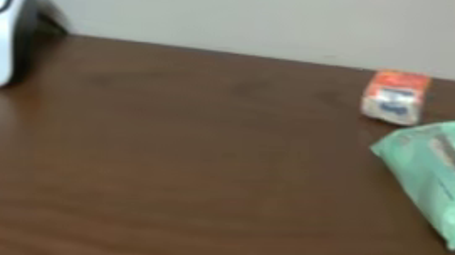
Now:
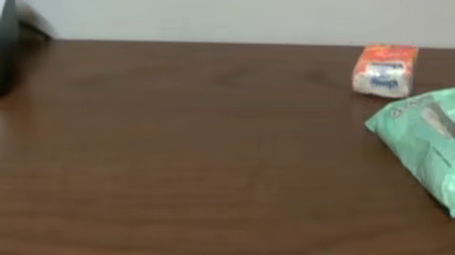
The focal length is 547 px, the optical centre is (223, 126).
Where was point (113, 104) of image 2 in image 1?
[123, 104]
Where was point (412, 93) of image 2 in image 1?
[420, 122]
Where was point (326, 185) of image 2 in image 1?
[327, 205]
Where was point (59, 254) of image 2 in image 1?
[56, 247]
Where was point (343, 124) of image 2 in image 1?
[349, 147]
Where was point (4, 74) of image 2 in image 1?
[18, 64]
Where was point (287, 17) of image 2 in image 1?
[303, 35]
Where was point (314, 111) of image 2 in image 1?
[322, 130]
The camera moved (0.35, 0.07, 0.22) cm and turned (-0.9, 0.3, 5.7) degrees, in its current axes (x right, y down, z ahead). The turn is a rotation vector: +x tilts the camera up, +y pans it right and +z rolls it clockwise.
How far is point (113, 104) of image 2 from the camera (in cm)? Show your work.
Same point in image 1: (123, 104)
Lens distortion: small
With the camera's turn undone = (123, 104) rotated by (0.9, -0.3, -5.7) degrees = (118, 106)
Parallax in x = 118 - 113 = 5 px, too small to triangulate
Estimated depth ~ 49.2 cm
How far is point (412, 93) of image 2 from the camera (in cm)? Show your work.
Same point in image 1: (420, 122)
Lens distortion: small
With the camera's turn undone = (420, 122) rotated by (0.9, -0.3, -5.7) degrees = (415, 94)
Parallax in x = 415 - 412 = 3 px, too small to triangulate
Estimated depth ~ 52.0 cm
